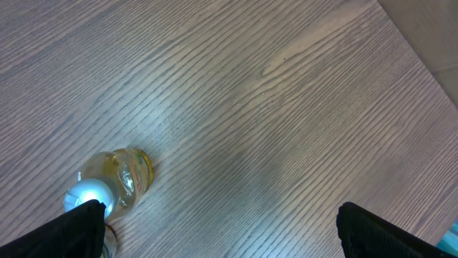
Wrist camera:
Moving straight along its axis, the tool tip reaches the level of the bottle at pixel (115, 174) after 8.3 cm.
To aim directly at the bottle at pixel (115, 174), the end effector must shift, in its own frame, down.
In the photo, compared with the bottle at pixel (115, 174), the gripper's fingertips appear lower.
